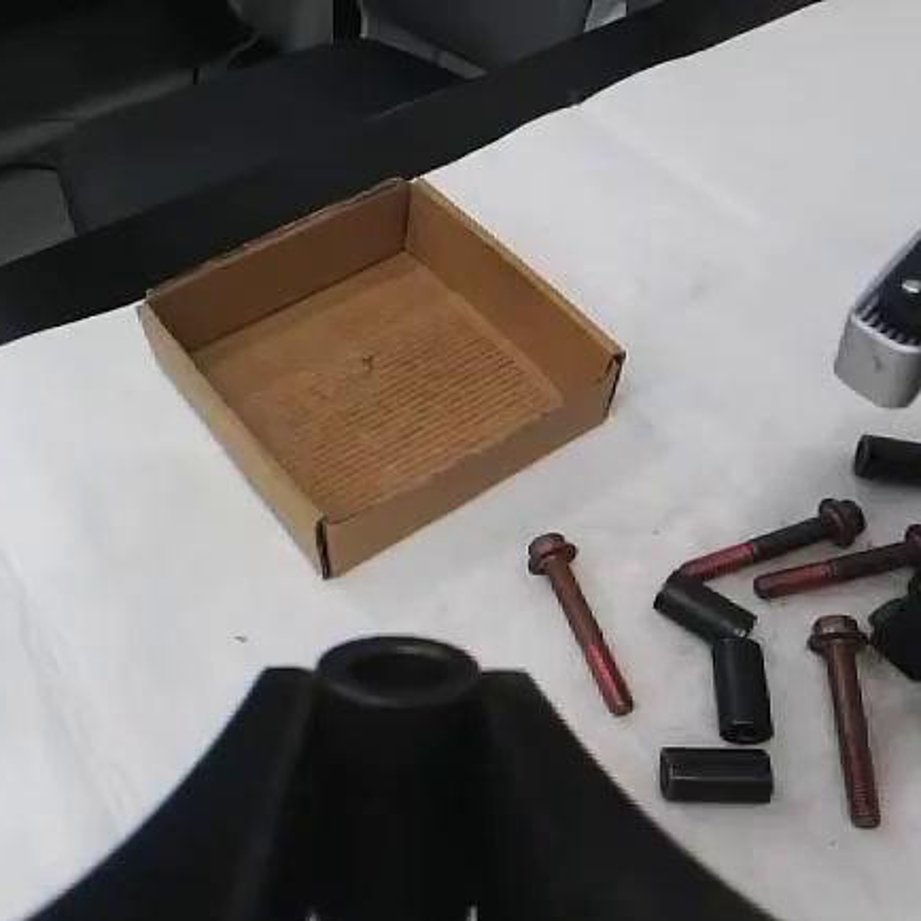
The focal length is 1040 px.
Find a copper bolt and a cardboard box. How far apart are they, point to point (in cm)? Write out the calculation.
Copper bolt: pixel (552, 552), depth ≈ 40.7 cm
Cardboard box: pixel (372, 355), depth ≈ 49.7 cm
Offset in the image plane ≈ 11.2 cm
Depth offset = 49.7 - 40.7 = 9.0 cm
Straight-line distance = √(offset in the image plane² + depth offset²) = √(11.2² + 9.0²) = 14.4 cm
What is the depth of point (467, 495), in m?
0.44
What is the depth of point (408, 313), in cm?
51.3
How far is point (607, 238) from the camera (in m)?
0.55
